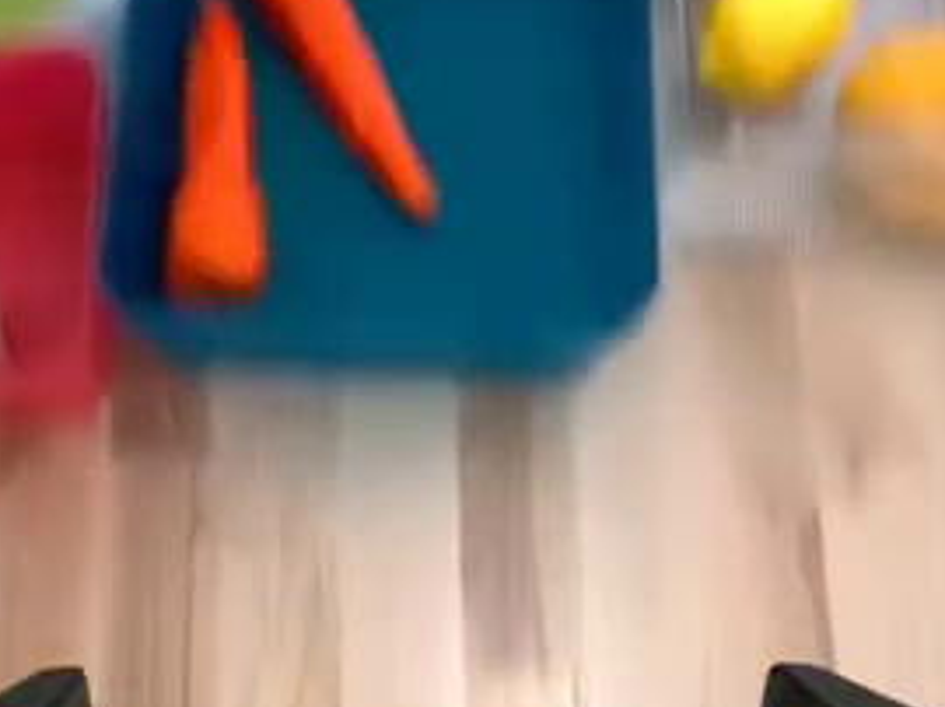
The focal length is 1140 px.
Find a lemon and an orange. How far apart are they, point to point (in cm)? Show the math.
Lemon: pixel (782, 19), depth ≈ 43.2 cm
Orange: pixel (929, 120), depth ≈ 40.4 cm
Gap in the image plane ≈ 6.4 cm
Depth gap = 43.2 - 40.4 = 2.8 cm
Distance = sqrt(gap in the image plane^2 + depth gap^2) = sqrt(6.4^2 + 2.8^2) = 7.0 cm
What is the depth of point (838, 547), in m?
0.413
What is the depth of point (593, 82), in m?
0.463
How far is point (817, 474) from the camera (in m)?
0.420
